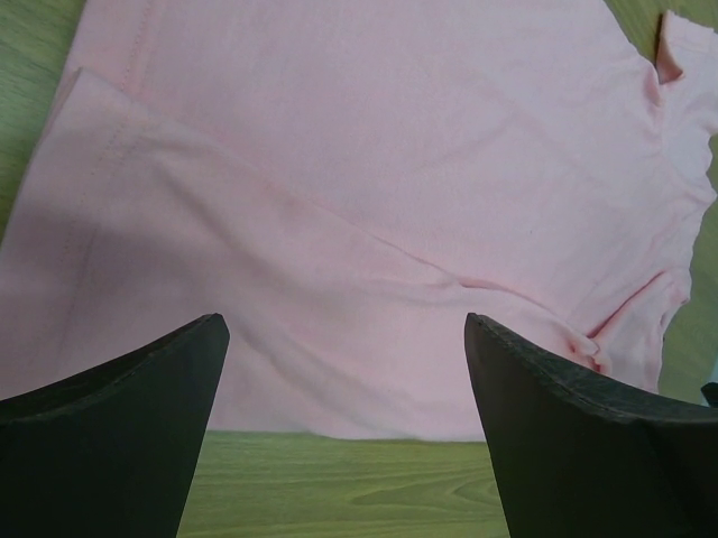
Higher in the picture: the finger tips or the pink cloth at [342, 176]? the pink cloth at [342, 176]
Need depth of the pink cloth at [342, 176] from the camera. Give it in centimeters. 21.3 centimeters
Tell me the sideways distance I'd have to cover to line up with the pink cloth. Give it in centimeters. left 0.3 centimeters
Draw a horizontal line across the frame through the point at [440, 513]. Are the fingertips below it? no
